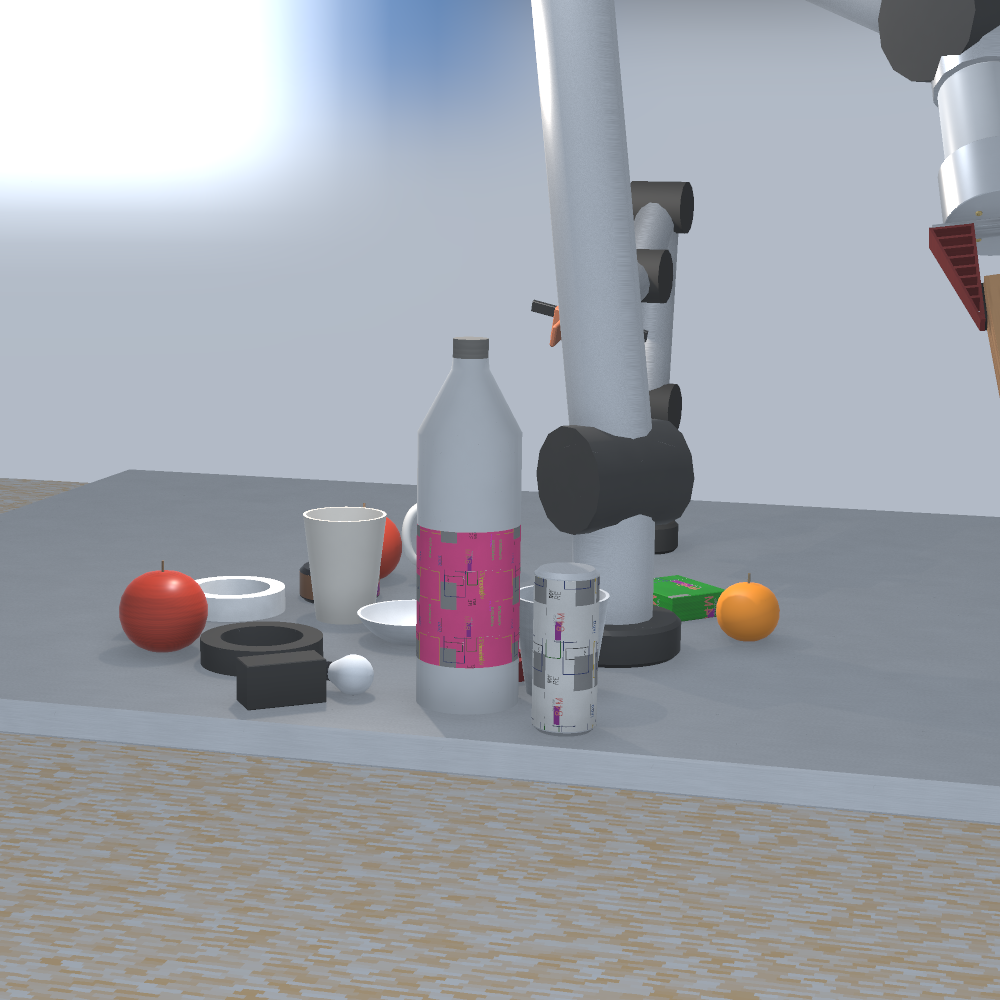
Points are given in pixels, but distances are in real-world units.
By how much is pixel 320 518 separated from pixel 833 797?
0.679 m

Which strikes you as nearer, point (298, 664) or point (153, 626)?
point (298, 664)

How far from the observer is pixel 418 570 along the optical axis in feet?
5.136

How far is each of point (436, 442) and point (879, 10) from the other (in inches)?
19.42

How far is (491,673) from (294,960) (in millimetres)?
1317

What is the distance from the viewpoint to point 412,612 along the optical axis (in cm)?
184.5

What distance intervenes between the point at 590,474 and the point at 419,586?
8.32 inches

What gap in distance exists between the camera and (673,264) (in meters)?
2.200

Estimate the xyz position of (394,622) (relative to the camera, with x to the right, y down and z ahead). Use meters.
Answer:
(-0.104, 0.121, 1.833)

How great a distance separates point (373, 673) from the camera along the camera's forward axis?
5.271 ft

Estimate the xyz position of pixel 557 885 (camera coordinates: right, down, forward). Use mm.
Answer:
(94, 627, 3025)

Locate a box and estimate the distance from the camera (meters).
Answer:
(281, 680), 1.566 meters

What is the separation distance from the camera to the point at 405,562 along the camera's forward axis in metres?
2.158

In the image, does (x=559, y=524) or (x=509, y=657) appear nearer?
(x=509, y=657)

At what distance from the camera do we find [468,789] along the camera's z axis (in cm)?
348.9

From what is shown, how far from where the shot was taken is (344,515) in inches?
75.09

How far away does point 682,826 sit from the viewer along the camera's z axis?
330.6 cm

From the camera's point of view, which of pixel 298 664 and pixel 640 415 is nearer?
pixel 298 664
